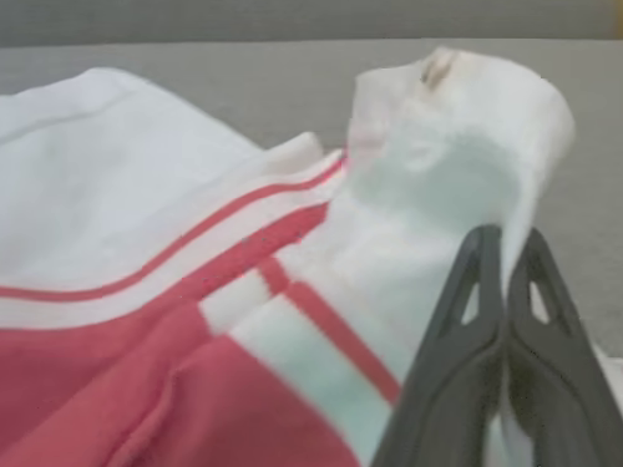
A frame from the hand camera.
Question: If you measured straight from the spot at <132, 56> to the spot at <69, 66> with a ruler, what would you get (inches)? Tell me briefly.
Answer: Somewhere around 0.9 inches.

Question: Report the depth value at the spot at <132, 56>. Measure in inches. Tell me briefly.
Answer: 10.6 inches from the camera.

Question: Estimate how far from the lens the spot at <34, 259> is. Measure in inches. Answer in a sentence.
Answer: It's roughly 7.4 inches from the lens.

Question: How far does the camera sit from the spot at <224, 169> (inches)? Tell me briefly.
Answer: 8.5 inches from the camera.

Question: How far apart, point to point, are the spot at <86, 41> and the spot at <34, 259> (inches)? Tell me briefly.
Answer: Straight line: 9.6 inches.

Question: depth of the spot at <86, 41>
Measure in inches. Answer in a sentence.
Answer: The spot at <86, 41> sits about 15.6 inches away.

